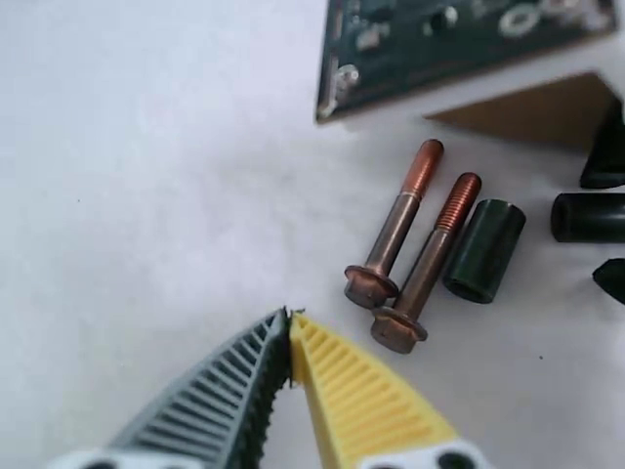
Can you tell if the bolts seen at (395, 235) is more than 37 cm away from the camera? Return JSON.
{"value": false}

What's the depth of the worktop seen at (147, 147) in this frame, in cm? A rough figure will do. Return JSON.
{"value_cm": 20}

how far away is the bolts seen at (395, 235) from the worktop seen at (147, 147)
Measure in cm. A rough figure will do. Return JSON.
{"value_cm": 12}

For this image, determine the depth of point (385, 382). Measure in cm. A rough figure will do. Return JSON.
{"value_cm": 10}

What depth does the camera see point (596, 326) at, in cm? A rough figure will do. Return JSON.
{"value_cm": 15}

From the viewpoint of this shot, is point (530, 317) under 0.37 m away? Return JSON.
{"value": true}

